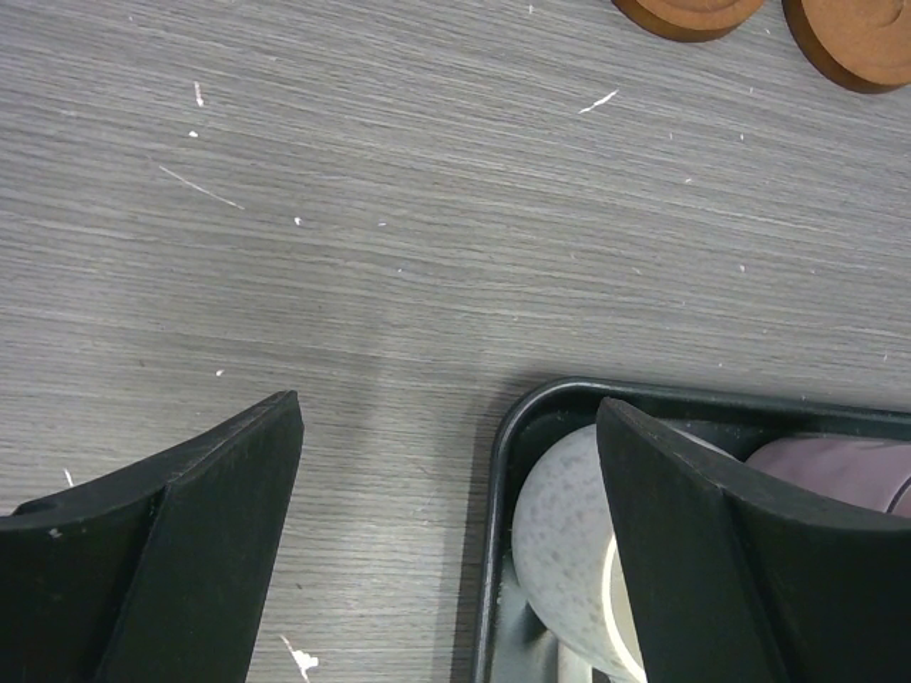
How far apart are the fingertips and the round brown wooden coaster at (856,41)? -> Roughly 32.5cm.
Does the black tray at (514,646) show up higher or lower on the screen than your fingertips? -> Lower.
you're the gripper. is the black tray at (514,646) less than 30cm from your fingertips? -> Yep.
